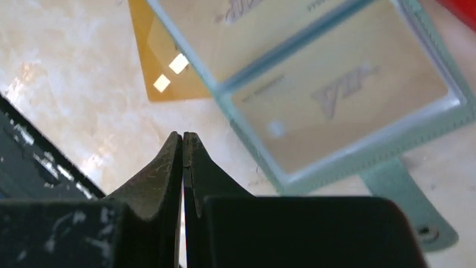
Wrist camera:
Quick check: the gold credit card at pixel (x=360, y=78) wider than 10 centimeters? no
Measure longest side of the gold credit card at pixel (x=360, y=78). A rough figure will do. roughly 9 centimeters
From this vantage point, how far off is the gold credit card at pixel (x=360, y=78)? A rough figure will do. roughly 16 centimeters
